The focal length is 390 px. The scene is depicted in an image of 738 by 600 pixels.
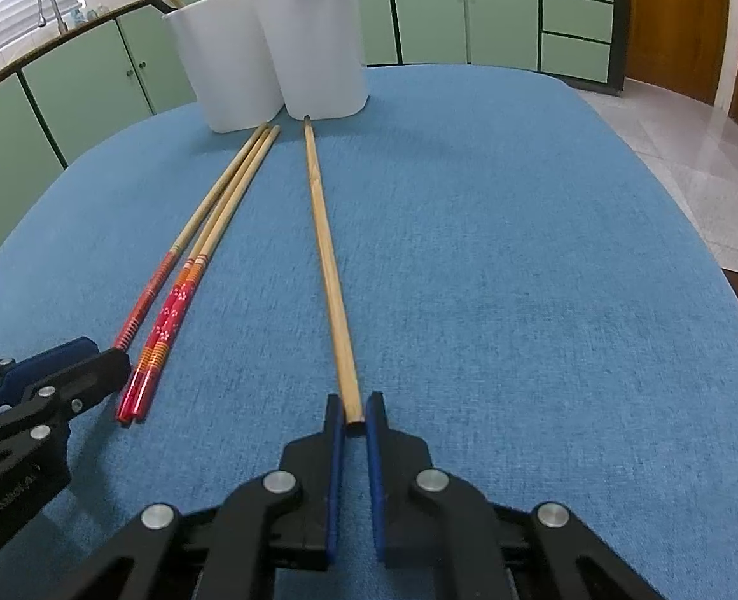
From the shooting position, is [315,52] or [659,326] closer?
[659,326]

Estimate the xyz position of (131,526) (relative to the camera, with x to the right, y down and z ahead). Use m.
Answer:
(-0.045, 0.043, 0.055)

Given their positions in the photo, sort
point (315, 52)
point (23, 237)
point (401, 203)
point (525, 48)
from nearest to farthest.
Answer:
point (401, 203) < point (315, 52) < point (23, 237) < point (525, 48)

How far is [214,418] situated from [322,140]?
0.202 m

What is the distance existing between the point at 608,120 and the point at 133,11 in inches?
82.44

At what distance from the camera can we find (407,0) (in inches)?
59.60

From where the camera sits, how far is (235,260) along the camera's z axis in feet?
0.599

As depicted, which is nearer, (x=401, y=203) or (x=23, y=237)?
(x=401, y=203)

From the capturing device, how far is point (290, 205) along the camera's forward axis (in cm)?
20.7

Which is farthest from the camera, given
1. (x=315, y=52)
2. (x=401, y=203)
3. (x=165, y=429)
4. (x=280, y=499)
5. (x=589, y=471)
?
(x=315, y=52)

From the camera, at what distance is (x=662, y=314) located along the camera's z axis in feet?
0.435

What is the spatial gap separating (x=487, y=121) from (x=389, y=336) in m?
0.198

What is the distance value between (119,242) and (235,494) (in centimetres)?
21.3

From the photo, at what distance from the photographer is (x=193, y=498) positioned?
0.354 feet

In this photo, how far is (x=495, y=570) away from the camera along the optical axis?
0.166 feet

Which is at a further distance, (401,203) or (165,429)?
(401,203)

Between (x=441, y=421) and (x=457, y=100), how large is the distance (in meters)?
0.264

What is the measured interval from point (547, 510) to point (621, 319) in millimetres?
101

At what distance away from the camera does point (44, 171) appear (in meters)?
0.987

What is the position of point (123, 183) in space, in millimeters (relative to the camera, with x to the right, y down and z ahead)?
(-209, -102, 276)

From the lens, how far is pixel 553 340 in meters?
0.133

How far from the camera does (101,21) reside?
0.971 meters

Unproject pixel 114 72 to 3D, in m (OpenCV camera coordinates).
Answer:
(-1.014, -0.934, 1.130)
